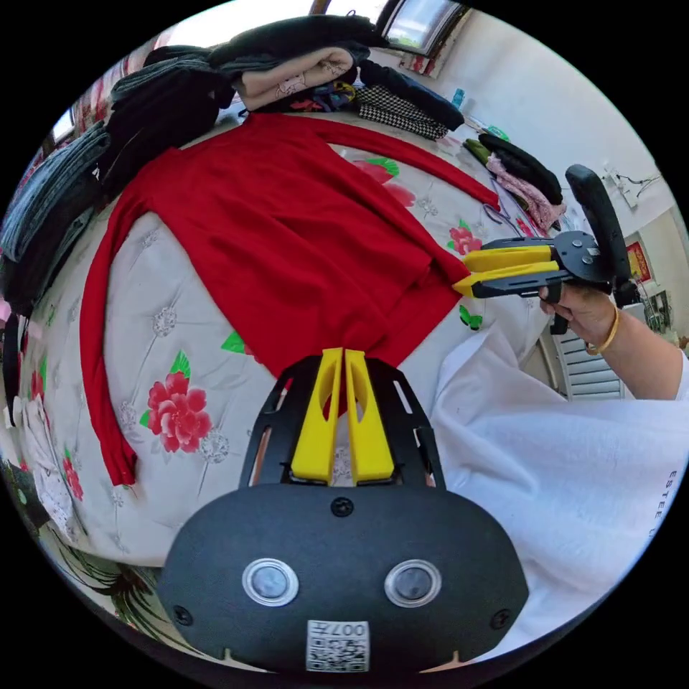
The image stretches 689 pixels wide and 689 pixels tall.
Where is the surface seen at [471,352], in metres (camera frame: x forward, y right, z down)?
(0.211, 0.147, 0.003)

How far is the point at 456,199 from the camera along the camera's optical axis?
0.313 meters

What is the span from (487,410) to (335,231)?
0.297m

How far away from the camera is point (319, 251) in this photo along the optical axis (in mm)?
216

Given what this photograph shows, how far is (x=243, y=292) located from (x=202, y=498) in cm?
23.1

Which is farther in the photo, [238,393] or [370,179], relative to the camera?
[370,179]

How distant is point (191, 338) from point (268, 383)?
0.340 ft

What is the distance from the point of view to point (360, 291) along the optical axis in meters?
0.210

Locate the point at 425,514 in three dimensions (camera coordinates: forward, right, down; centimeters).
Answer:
(4.2, 2.2, 4.6)

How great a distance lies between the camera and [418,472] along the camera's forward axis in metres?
0.059

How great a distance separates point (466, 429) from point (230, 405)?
25.7 cm

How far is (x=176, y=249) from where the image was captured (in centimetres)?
19.5

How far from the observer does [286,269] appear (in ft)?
0.670

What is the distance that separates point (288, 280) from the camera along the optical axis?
204mm

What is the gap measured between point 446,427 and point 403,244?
23.0cm

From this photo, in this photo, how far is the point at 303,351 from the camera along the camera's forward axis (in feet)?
0.632

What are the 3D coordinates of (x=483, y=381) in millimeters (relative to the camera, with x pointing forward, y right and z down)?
(218, 172, 40)

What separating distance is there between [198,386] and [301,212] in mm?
243

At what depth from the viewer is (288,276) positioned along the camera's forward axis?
0.670 feet

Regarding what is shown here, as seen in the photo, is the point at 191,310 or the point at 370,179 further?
the point at 370,179
